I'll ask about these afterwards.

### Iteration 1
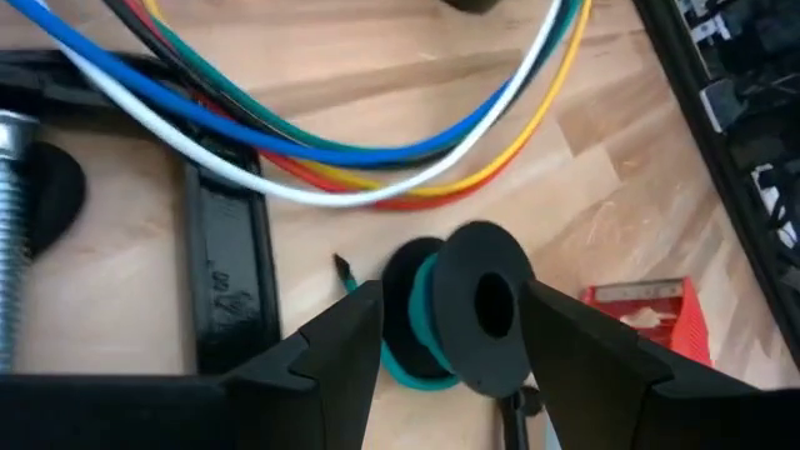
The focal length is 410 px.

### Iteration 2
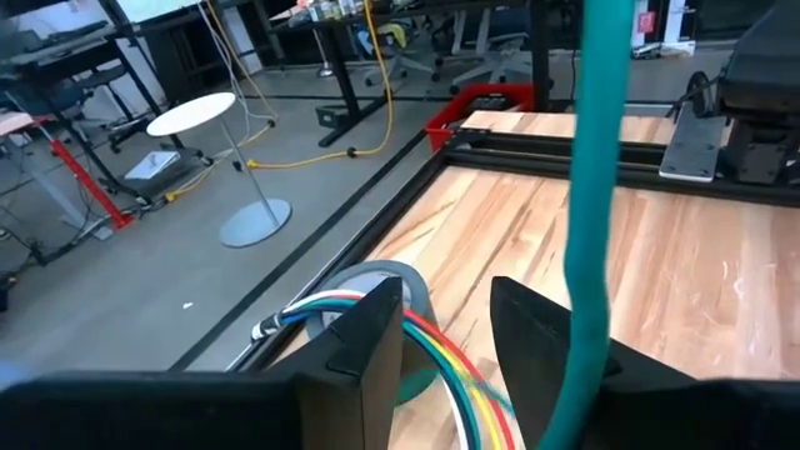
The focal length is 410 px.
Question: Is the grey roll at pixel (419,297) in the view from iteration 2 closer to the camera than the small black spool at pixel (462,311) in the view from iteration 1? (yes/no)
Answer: No.

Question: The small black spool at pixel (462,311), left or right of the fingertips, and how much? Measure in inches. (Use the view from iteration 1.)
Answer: Right by 0.5 in.

